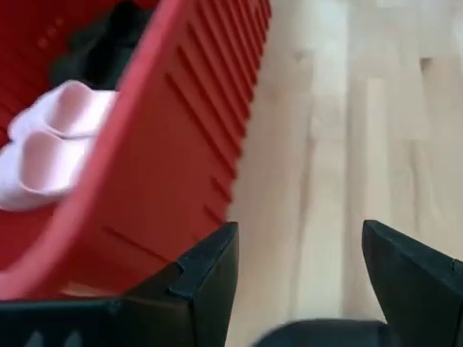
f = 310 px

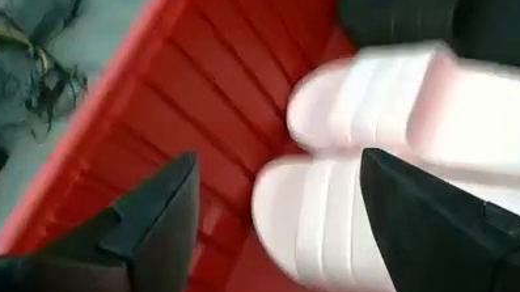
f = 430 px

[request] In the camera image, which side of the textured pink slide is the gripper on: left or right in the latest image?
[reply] left
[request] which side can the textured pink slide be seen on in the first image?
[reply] left
